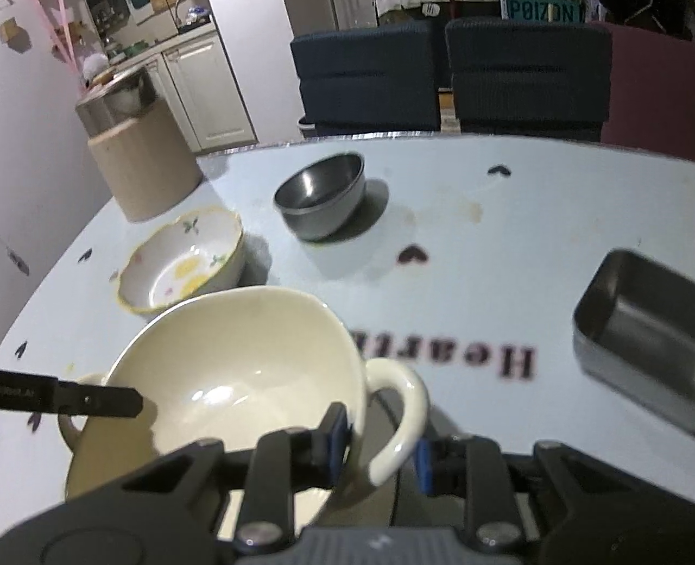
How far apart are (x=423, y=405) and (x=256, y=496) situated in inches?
2.99

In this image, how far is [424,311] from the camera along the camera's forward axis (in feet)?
1.07

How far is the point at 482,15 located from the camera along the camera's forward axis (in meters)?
1.54

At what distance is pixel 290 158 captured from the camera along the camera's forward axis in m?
0.58

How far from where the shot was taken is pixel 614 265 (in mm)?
265

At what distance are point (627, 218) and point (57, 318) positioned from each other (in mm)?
730

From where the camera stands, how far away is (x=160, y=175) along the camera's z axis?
1.791 ft

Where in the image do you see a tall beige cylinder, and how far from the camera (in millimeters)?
(140,167), 522 millimeters

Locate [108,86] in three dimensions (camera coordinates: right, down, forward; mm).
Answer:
(-334, -280, 442)

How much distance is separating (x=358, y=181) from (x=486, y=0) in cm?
175.1

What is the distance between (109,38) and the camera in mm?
2458

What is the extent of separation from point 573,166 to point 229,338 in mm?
437

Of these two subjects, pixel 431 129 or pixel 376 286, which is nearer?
pixel 376 286

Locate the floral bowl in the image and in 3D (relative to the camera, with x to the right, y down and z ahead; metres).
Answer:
(183, 264), at (-0.189, -0.023, 0.440)

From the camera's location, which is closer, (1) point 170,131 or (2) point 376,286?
(2) point 376,286

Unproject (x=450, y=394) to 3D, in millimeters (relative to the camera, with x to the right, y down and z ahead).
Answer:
(72, 78, 268)

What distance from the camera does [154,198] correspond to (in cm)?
55.6

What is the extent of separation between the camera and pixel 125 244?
0.55 meters

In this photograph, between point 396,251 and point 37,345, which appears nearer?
point 396,251
